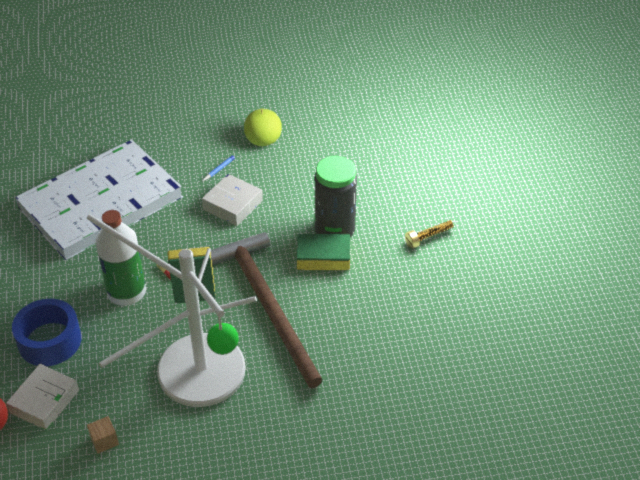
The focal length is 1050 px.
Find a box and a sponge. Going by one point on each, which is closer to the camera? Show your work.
Box: at (42, 396), depth ≈ 160.7 cm
Sponge: at (323, 252), depth ≈ 180.9 cm
Comparison: 160.7 < 180.9
Answer: box
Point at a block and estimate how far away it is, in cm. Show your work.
Location: (102, 434)
Opposite edges: (97, 421), (108, 448)
Size in pixels = sqrt((108 - 97)^2 + (448 - 421)^2) = 29 px
Real size ≈ 4.3 cm
Distance = focal length * real size / size in pixels = 1050 * 4.3 / 29 = 155.7 cm
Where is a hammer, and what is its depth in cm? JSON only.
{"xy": [268, 300], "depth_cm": 174.2}
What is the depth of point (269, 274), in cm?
181.6
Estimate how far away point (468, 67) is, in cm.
221.7
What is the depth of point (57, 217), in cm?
187.3
